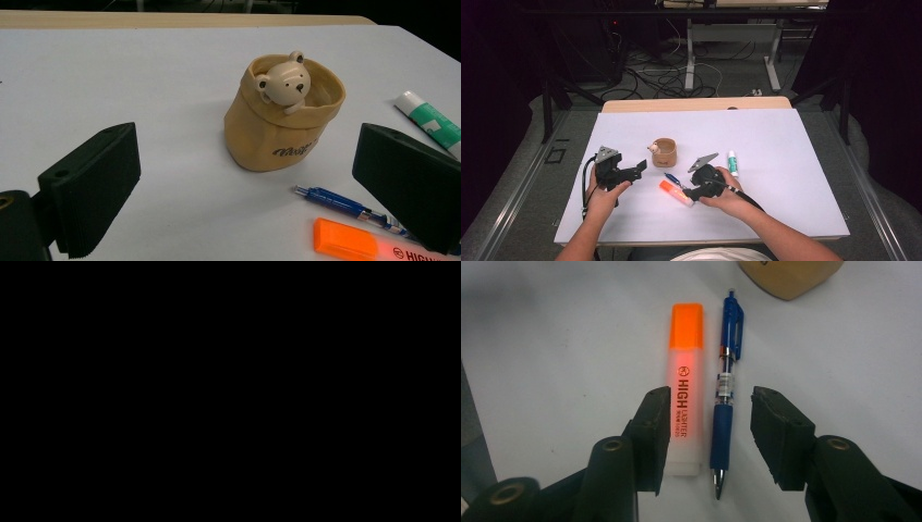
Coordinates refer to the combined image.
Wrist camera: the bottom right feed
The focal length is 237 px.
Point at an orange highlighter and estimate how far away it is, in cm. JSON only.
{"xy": [684, 403], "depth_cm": 14.8}
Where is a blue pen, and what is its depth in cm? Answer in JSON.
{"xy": [726, 391], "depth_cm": 15.0}
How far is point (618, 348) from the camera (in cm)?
18.1
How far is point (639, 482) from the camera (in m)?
0.071
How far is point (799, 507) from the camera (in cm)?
13.1
